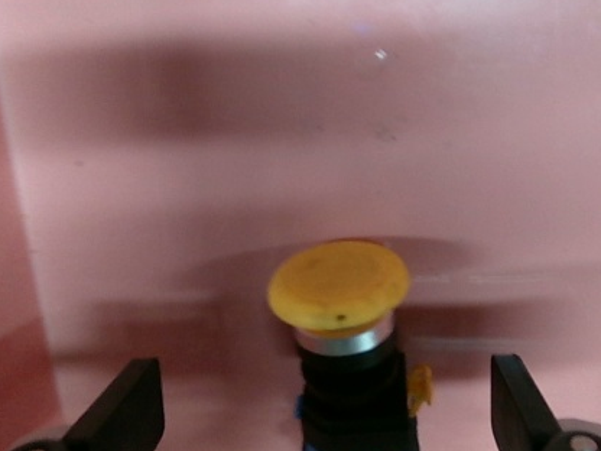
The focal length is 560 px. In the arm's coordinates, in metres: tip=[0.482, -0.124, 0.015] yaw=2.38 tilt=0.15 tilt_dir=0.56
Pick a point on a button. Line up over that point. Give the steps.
Button: at (340, 376)
Spot straight below the gripper: (327, 370)
Error right in the image ~ 0.004 m
Error up in the image ~ 0.004 m
Image right, in the arm's axes = (cos(yaw), sin(yaw)) = (cos(2.38), sin(2.38)) = (-0.724, 0.690)
Image up, in the arm's axes = (-sin(yaw), cos(yaw)) = (-0.690, -0.724)
Move = error right * image right + error up * image up = 0.004 * (-0.724, 0.690) + 0.004 * (-0.690, -0.724) = (-0.006, 0.000) m
Goal = tip + move = (0.482, -0.124) + (-0.006, 0.000) = (0.476, -0.124) m
Length of the move = sqrt((-0.006)**2 + 0.000**2) = 0.006 m
Lined up before the move (within 0.02 m)? 0.006 < 0.02, so yes
